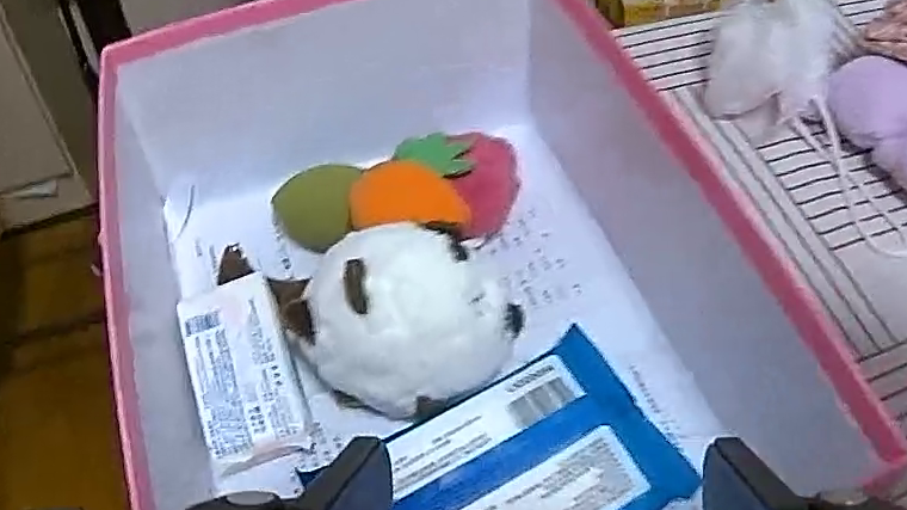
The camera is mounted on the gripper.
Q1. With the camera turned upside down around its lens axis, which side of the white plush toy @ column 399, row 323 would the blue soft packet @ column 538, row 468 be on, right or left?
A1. left

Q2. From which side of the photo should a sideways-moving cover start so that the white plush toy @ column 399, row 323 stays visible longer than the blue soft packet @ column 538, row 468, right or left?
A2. right

